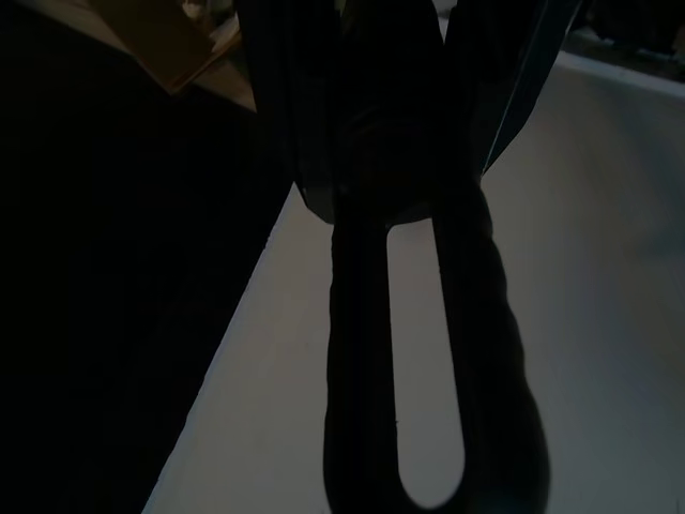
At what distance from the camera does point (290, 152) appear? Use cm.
7.1
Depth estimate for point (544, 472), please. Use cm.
5.0
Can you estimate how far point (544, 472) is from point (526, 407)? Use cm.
0.8
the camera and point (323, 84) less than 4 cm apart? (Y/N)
N
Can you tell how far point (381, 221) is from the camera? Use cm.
6.6
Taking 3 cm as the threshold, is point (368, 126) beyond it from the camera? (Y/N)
Y
